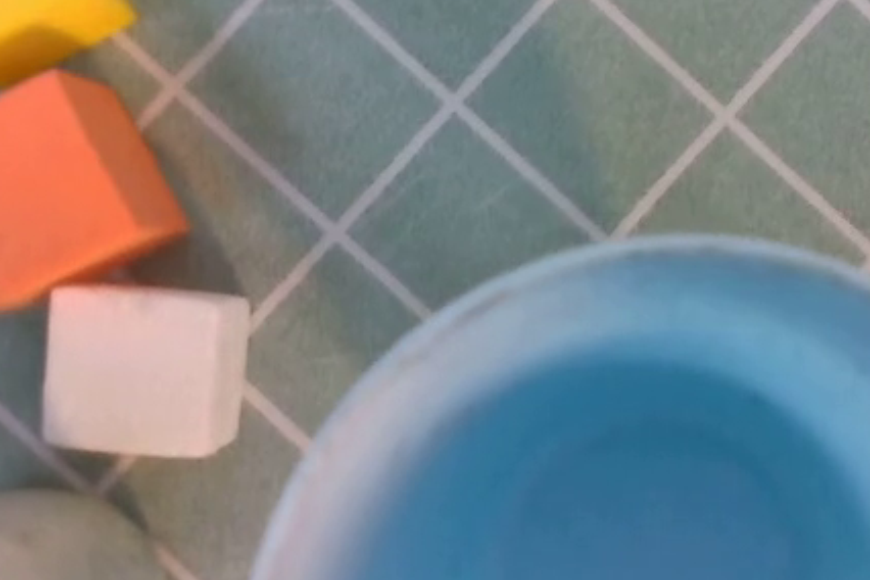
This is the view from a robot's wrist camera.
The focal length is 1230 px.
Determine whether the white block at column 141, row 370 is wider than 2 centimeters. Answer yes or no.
Yes.

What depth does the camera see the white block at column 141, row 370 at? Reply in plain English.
The image puts the white block at column 141, row 370 at a depth of 24.8 centimeters.

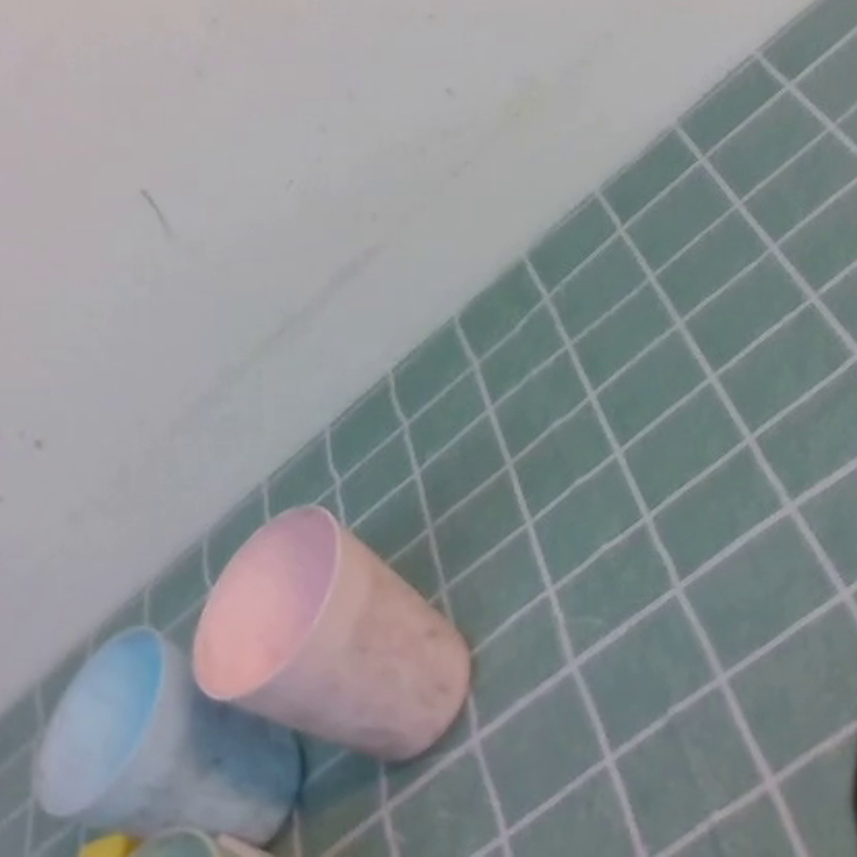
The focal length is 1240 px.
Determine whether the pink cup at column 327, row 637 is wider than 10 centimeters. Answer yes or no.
No.

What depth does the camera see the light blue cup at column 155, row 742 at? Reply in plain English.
The image puts the light blue cup at column 155, row 742 at a depth of 45.1 centimeters.

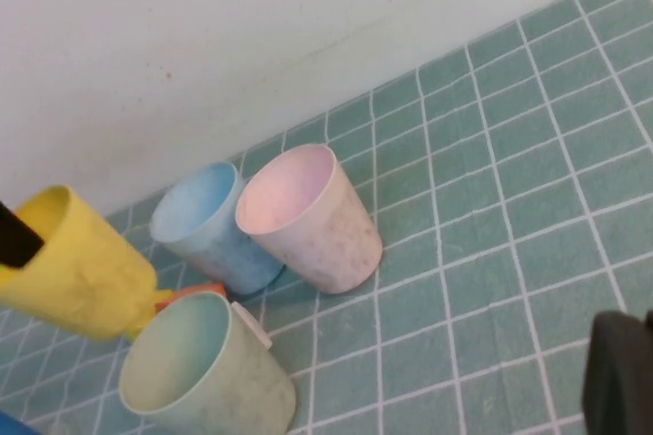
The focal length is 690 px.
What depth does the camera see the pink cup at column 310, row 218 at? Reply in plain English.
The image puts the pink cup at column 310, row 218 at a depth of 40.8 centimeters.

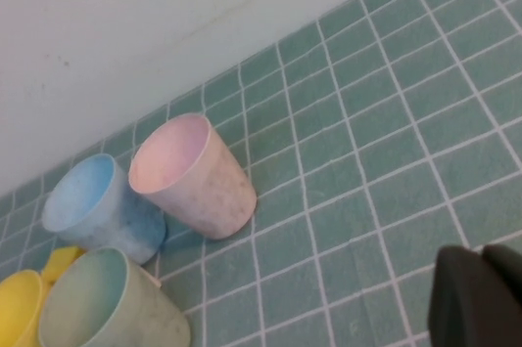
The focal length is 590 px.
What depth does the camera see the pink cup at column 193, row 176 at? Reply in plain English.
The image puts the pink cup at column 193, row 176 at a depth of 41.0 centimeters.

